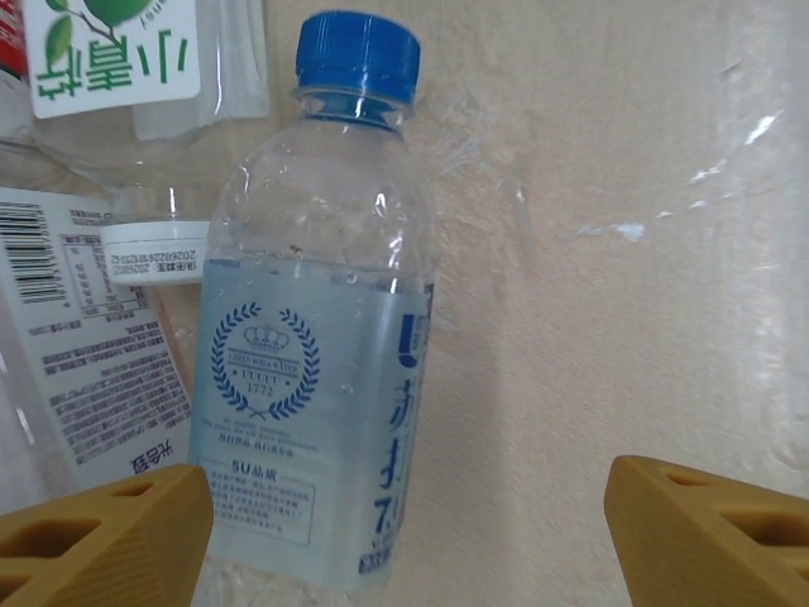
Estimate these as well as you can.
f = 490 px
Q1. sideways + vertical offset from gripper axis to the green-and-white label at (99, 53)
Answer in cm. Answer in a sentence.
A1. In gripper coordinates, pointing the fingers straight at the green-and-white label at (99, 53) calls for a shift of 8.2 cm left and 7.4 cm up.

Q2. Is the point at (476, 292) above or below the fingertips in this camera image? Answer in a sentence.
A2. In the camera image, the point at (476, 292) is above the fingertips.

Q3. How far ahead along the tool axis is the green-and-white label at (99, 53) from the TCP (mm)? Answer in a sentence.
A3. Measured along the approach axis, the fingertips are short of the green-and-white label at (99, 53) by 76 mm.

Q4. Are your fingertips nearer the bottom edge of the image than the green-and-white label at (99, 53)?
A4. Yes.

